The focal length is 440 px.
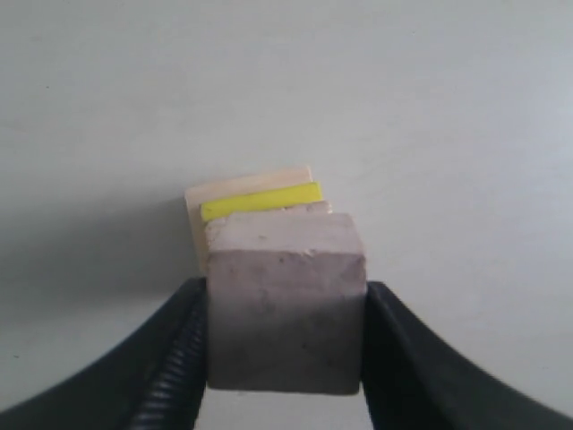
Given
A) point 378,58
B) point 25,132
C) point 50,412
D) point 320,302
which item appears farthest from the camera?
point 378,58

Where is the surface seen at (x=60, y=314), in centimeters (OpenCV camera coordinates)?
(-16.9, 9.0, 33.6)

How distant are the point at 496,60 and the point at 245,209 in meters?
0.289

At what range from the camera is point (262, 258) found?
0.331 feet

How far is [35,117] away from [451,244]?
347mm

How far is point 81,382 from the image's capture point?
2.67 inches

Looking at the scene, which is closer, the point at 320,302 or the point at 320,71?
the point at 320,302

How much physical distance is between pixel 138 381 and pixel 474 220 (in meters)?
0.360

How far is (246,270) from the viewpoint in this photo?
0.101m

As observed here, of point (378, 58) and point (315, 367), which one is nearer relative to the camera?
point (315, 367)

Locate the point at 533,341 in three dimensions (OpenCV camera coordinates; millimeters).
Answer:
(211, 124, 378)

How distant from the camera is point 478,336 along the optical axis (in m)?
0.373

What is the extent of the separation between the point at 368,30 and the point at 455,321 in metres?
0.253

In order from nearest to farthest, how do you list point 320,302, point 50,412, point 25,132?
point 50,412, point 320,302, point 25,132

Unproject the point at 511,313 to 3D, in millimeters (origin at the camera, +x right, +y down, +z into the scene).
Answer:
(192, 101, 377)

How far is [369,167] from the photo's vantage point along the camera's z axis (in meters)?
0.368

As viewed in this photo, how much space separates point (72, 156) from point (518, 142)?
14.45 inches

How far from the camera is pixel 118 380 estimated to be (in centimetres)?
6.8

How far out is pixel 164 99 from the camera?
350mm

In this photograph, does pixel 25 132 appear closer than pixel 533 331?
Yes

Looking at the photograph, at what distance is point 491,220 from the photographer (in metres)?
0.379

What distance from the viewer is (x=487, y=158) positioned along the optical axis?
1.247 feet

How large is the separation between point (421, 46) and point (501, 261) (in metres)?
0.195
